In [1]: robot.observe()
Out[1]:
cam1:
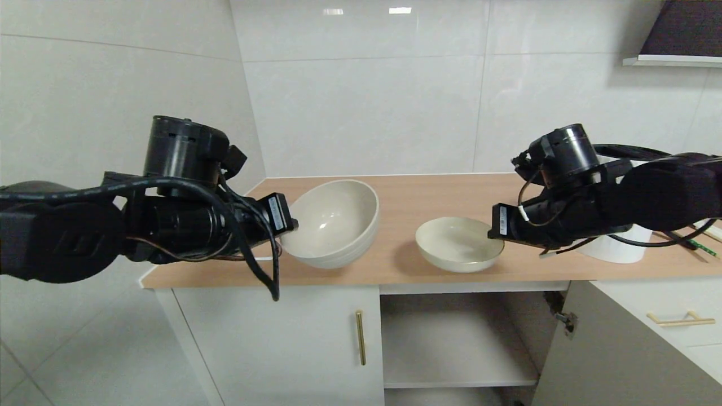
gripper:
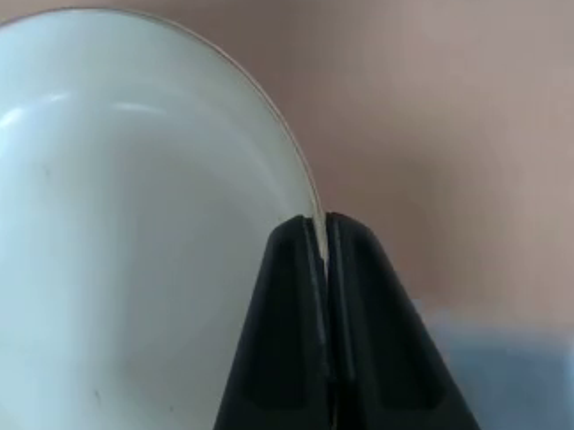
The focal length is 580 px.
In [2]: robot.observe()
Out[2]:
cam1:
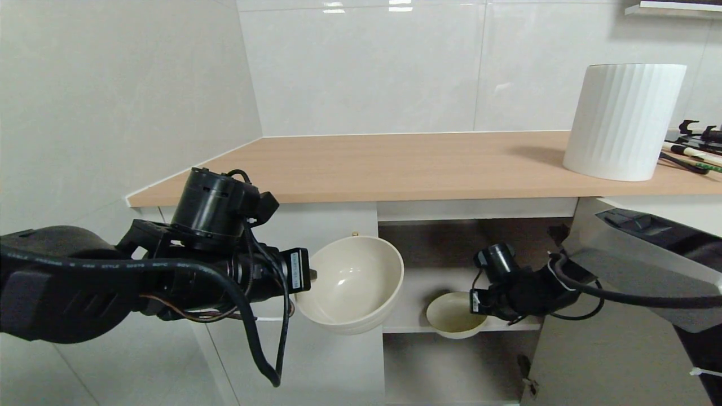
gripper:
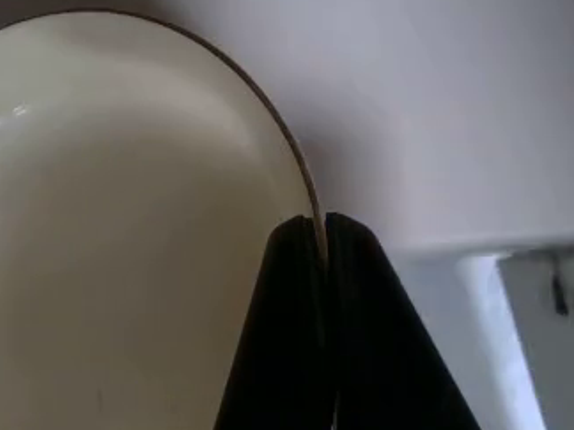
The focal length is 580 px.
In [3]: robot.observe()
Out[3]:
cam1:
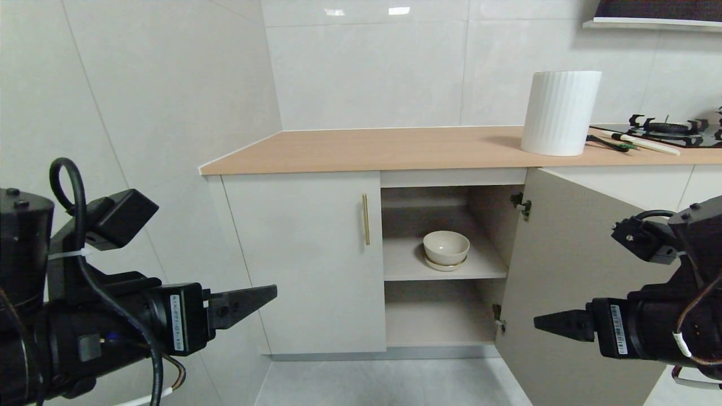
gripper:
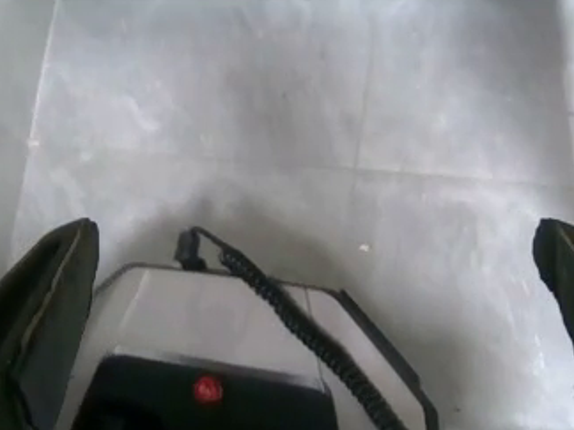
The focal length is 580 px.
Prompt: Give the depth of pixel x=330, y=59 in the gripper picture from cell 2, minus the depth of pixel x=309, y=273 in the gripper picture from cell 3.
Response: -671 mm

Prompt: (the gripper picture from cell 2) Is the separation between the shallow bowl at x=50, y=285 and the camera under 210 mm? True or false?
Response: true

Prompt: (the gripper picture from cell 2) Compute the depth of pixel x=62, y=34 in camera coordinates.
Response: around 153 mm

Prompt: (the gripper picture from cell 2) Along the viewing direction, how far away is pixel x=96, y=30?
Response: around 151 mm

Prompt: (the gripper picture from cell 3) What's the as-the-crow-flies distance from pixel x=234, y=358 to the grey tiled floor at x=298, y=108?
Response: around 441 mm

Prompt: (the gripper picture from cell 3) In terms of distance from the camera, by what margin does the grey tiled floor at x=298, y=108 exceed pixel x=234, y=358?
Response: around 311 mm

